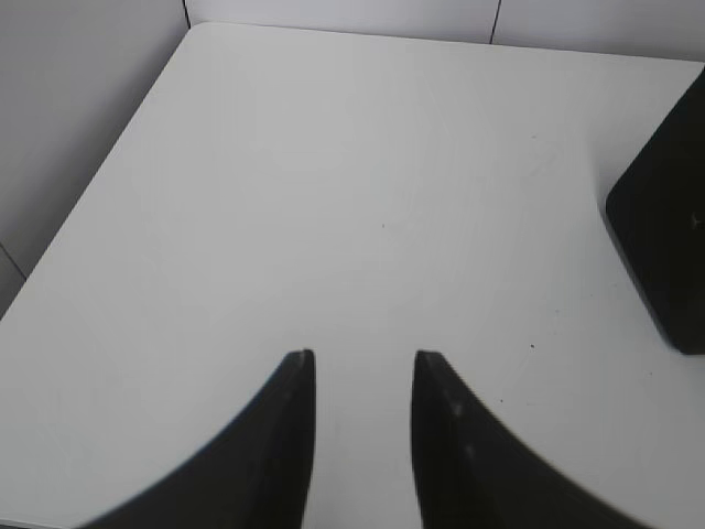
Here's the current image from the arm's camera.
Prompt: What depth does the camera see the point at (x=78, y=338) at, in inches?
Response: 15.0

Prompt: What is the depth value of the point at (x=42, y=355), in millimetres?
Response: 371

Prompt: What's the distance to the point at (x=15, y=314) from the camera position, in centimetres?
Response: 38.9

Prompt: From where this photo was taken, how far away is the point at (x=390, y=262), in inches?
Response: 17.1

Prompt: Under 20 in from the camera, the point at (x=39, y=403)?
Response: Yes

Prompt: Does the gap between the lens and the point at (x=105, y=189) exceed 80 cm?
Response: No

